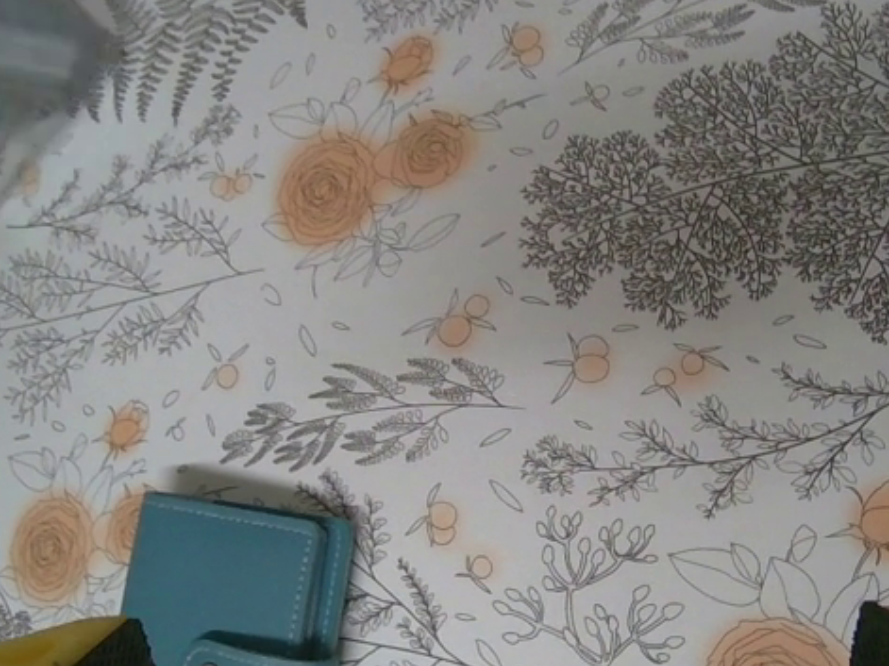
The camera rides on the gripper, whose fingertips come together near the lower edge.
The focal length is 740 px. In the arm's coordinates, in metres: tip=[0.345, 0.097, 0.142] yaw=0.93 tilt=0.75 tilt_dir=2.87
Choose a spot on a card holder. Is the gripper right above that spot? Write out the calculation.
Card holder: pixel (234, 649)
Where the gripper would land: (642, 590)
Error right in the picture ≈ -0.122 m
Error up in the picture ≈ -0.016 m
Picture right, in the arm's axes = (cos(yaw), sin(yaw)) = (cos(0.93), sin(0.93)) = (0.598, 0.802)
Picture up, in the arm's axes = (-sin(yaw), cos(yaw)) = (-0.802, 0.598)
Move = error right · picture right + error up · picture up = -0.122 · (0.598, 0.802) + (-0.016) · (-0.802, 0.598) = (-0.060, -0.107) m
New position = tip + move = (0.345, 0.097) + (-0.060, -0.107) = (0.285, -0.010) m
Distance to move = √((-0.060)² + (-0.107)²) = 0.123 m
Lined up (within 0.02 m)? 0.123 ≥ 0.02, so no
